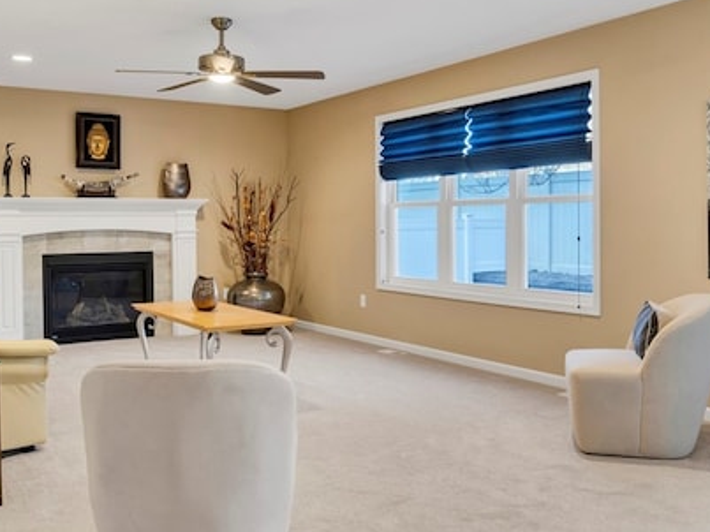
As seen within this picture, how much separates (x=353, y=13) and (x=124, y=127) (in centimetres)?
370

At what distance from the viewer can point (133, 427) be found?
2.07 metres

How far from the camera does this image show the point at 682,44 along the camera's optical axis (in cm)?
443

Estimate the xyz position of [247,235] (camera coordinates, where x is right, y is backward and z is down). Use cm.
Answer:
(-115, -801, -33)

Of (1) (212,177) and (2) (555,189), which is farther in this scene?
(1) (212,177)

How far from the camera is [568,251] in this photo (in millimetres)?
5300

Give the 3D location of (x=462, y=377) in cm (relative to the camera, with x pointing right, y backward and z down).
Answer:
(79, -558, 82)

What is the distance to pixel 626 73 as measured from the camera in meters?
4.76

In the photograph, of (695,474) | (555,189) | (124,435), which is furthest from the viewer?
(555,189)

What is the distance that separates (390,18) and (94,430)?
3.44 meters

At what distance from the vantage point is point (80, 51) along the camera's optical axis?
555cm

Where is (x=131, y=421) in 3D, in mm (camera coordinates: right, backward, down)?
(-612, -2067, 425)

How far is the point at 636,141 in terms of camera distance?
4724mm

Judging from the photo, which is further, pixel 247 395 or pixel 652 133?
pixel 652 133

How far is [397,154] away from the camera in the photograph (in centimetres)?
674

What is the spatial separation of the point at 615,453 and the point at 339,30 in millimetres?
3112

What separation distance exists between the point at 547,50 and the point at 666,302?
77.9 inches

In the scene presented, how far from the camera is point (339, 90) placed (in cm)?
723

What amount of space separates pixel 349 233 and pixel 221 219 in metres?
1.55

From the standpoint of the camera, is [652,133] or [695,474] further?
[652,133]

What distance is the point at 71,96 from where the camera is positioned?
719 centimetres

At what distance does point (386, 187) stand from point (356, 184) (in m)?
0.41

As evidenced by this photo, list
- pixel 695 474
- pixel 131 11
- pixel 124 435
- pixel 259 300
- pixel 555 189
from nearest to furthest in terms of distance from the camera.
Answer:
pixel 124 435
pixel 695 474
pixel 131 11
pixel 555 189
pixel 259 300
